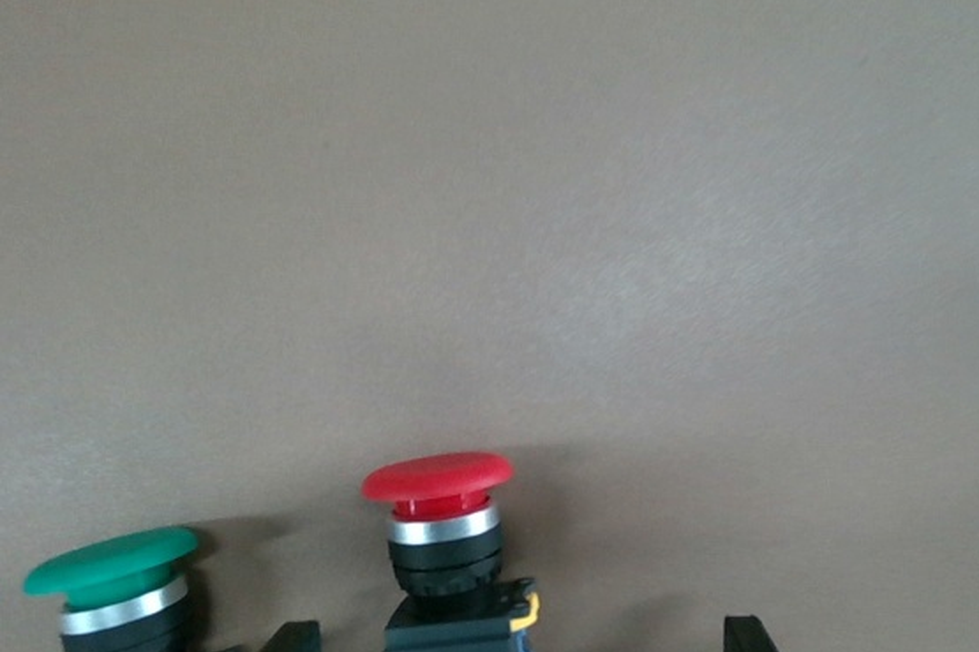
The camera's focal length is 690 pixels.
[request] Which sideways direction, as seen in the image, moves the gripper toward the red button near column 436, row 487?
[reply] left
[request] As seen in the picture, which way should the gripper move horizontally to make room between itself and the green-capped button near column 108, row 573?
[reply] right
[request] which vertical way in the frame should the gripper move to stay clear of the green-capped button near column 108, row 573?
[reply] down
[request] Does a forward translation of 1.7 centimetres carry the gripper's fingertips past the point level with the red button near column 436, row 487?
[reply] yes
